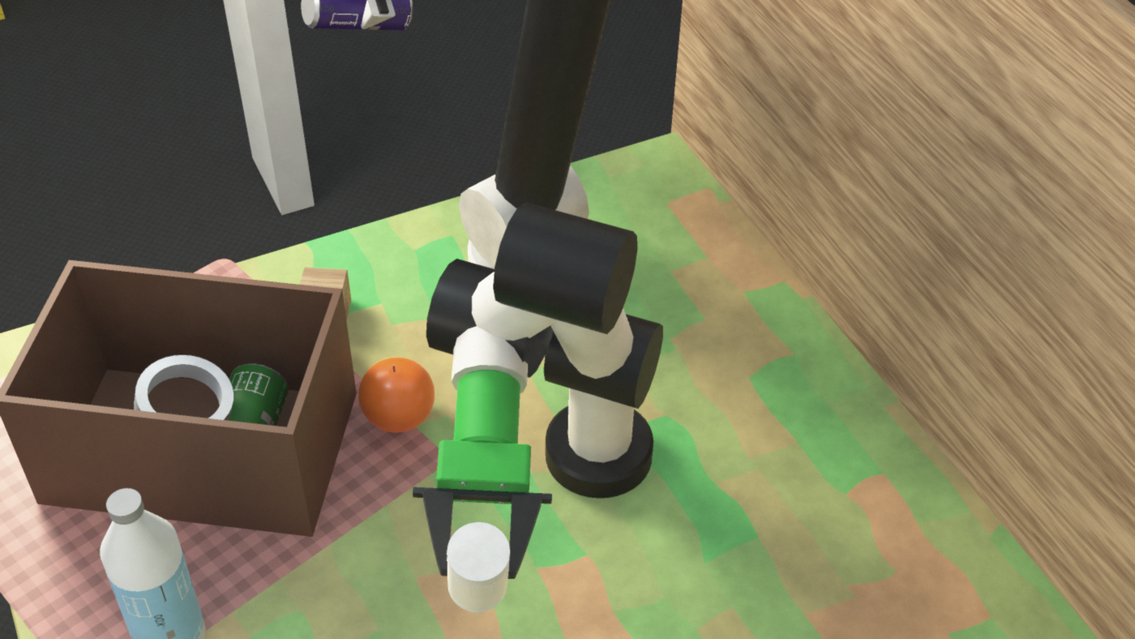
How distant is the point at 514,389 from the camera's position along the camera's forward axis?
129.0 centimetres

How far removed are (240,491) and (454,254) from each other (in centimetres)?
46.9

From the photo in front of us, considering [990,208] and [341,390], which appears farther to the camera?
[341,390]

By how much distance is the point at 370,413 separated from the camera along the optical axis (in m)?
1.557

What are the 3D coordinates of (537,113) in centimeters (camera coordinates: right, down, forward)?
(-3.1, -21.9, 151.7)

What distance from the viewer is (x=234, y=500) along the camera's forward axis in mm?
1469

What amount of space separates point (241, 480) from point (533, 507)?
36.2 centimetres

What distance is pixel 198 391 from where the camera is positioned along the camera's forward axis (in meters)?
1.631

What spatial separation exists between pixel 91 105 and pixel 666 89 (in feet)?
4.576

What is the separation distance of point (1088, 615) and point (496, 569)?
2.123 ft

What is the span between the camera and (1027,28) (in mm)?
1247

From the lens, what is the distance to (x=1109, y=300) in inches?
49.53

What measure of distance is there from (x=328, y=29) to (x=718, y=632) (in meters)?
2.601

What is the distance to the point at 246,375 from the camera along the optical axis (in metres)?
1.562

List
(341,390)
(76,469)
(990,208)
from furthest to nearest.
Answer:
1. (341,390)
2. (76,469)
3. (990,208)

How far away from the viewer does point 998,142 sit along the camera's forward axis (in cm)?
133.2

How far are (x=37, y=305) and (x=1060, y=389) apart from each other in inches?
89.03

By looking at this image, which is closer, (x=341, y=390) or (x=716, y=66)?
(x=341, y=390)

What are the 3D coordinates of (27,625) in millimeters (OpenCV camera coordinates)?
(-537, 304, 1420)

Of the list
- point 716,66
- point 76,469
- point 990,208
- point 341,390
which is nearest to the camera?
point 990,208

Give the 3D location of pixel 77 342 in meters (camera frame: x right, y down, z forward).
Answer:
(-0.536, 0.025, 1.561)

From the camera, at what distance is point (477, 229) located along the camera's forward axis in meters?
1.707

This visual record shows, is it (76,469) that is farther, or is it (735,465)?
(735,465)
